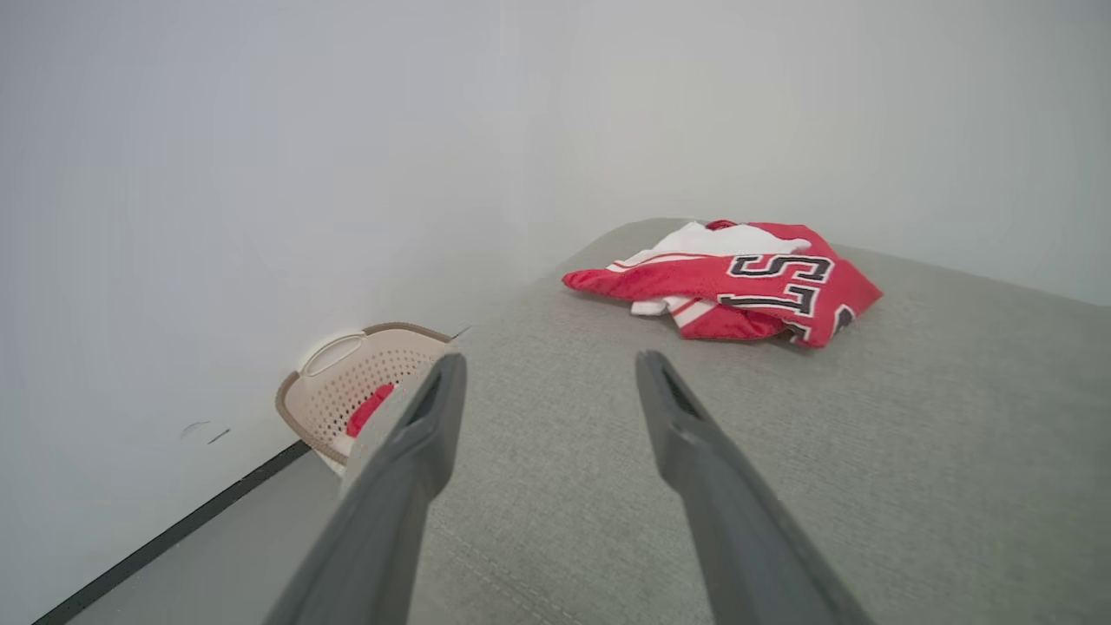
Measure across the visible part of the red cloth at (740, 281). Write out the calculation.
Real span ≈ 23.8 cm
Opposite edges: (585, 270), (880, 291)
Apparent span = √((880 − 585)² + (291 − 270)²) = 296 px
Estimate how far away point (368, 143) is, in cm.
65.2
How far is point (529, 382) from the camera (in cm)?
31.3
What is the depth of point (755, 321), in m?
0.307
